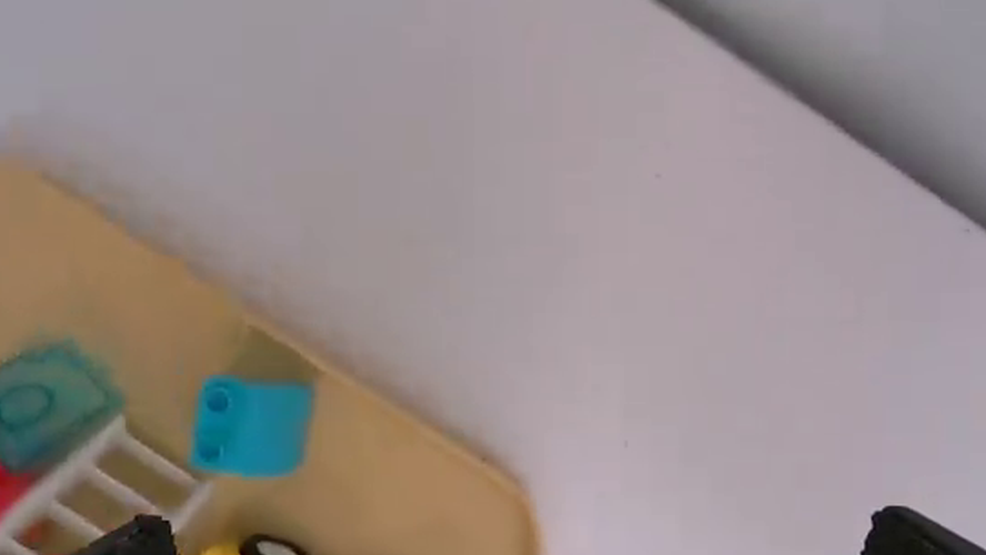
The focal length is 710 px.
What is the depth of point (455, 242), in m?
0.29
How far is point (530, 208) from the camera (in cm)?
29.1
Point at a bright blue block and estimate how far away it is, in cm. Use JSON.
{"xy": [253, 426], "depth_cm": 24.6}
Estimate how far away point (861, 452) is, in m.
0.30
